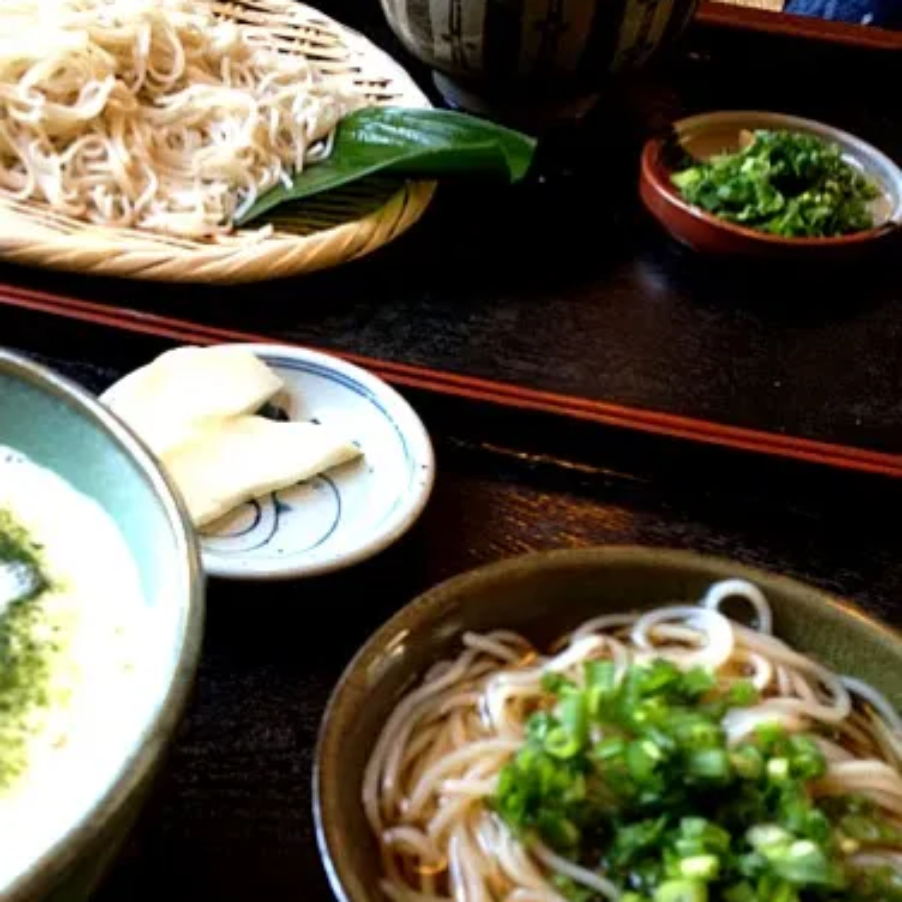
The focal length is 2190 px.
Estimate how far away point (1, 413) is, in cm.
59.4
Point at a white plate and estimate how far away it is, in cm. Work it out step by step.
Position in the image: (339, 492)
Edge pixels: (267, 576), (385, 382)
Apparent span = √((385 - 267)² + (576 - 382)²) = 227 px
Physical span ≈ 7.2 cm
Distance = focal length · physical span / apparent span = 2190 · 7.2 / 227 = 69.5 cm
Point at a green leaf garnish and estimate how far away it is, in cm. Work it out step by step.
Position in the image: (404, 154)
Edge pixels: (241, 212), (528, 137)
Apparent span = √((528 - 241)² + (212 - 137)²) = 297 px
Physical span ≈ 11.2 cm
Distance = focal length · physical span / apparent span = 2190 · 11.2 / 297 = 82.6 cm
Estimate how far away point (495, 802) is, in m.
0.575
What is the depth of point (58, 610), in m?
0.569
